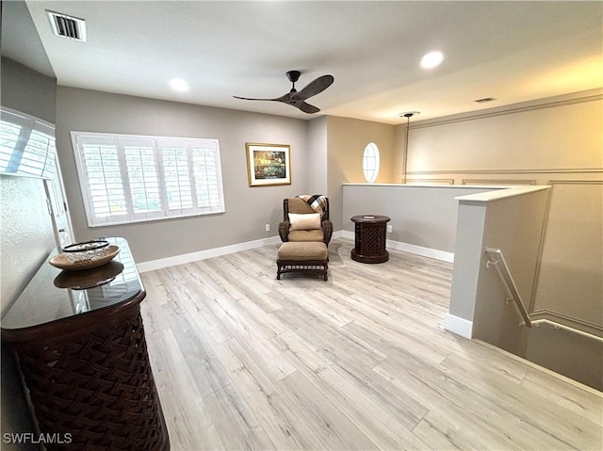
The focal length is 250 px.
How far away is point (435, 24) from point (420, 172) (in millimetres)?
4205

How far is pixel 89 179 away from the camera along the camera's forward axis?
3125mm

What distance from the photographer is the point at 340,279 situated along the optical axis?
10.8 feet

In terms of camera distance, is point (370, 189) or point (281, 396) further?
point (370, 189)

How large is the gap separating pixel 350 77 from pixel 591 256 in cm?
424

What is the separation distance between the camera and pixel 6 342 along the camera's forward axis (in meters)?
0.78

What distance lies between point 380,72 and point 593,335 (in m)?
4.62

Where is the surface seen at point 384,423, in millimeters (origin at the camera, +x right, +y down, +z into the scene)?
(468, 1110, 1384)

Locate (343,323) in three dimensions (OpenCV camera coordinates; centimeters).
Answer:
(39, 92, 231)

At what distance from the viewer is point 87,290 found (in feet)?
3.55

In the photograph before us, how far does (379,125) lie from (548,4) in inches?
159

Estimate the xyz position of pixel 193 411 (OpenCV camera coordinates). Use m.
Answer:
(-0.65, 1.12, 1.48)

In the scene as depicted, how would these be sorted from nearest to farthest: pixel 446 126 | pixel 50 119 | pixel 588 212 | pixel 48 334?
1. pixel 48 334
2. pixel 50 119
3. pixel 588 212
4. pixel 446 126

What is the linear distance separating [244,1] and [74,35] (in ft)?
4.54

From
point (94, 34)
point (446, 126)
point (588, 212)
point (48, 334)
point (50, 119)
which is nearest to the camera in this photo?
point (48, 334)

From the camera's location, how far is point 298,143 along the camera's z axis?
16.5ft

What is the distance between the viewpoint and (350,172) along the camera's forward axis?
5.26 metres

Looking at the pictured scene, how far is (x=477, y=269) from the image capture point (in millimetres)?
1985

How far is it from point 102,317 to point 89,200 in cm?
306

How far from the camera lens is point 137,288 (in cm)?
110

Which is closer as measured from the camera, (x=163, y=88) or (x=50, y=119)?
(x=50, y=119)

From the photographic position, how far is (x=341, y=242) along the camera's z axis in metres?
5.00

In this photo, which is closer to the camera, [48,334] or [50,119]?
[48,334]
